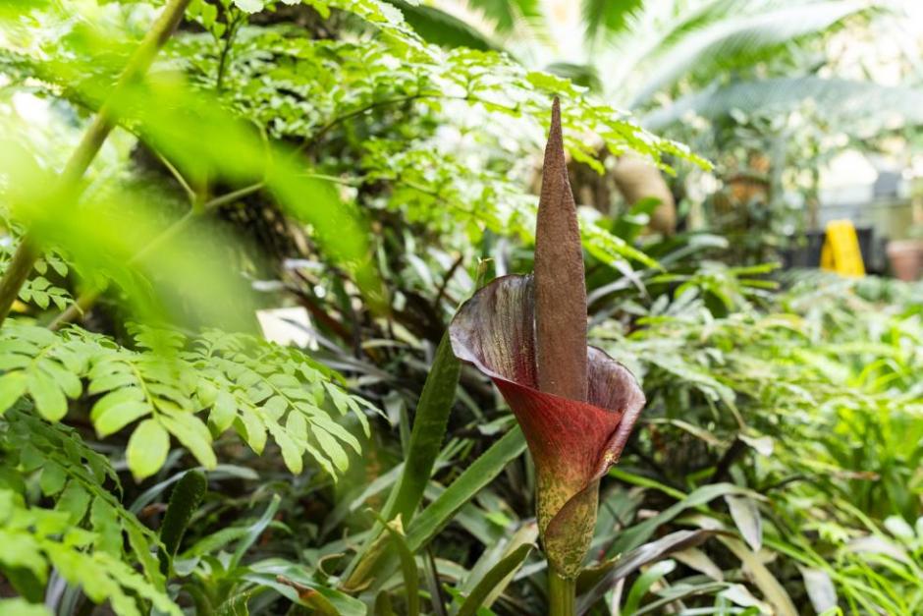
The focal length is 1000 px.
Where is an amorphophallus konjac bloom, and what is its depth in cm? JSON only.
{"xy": [555, 370], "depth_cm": 149.6}
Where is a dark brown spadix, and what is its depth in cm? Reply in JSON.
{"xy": [559, 280], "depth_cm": 147.5}
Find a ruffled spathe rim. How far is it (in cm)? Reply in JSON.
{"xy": [539, 413], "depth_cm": 144.0}
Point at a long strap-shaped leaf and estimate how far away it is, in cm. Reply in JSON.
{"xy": [426, 434], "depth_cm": 179.0}
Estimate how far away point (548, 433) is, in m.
1.467
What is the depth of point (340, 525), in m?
2.572
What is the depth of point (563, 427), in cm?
145.1
